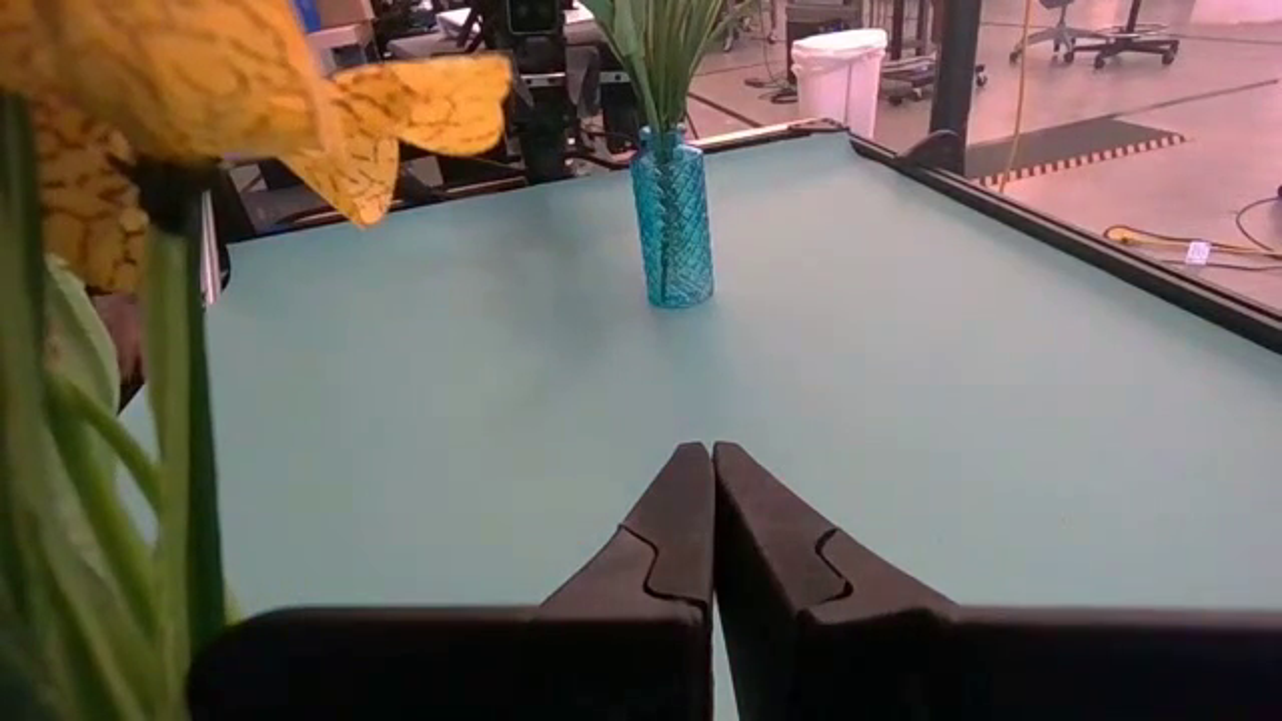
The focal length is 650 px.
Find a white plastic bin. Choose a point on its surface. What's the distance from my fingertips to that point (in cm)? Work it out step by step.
Where the fingertips would meet: at (716, 474), depth ~ 10.9 cm
White plastic bin: at (834, 57), depth ~ 309.0 cm
Forward = object depth - fingertip depth = 309.0 - 10.9 = 298.1 cm
Right of the fingertips ~ 85.6 cm
Down from the fingertips ~ -148.3 cm
Total distance = sqrt(forward**2 + right**2 + down**2) = sqrt(298.1**2 + 85.6**2 + (-148.3)**2) = 343.8 cm
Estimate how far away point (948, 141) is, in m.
0.692
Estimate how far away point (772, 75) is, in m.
4.590
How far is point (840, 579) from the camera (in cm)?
6.3
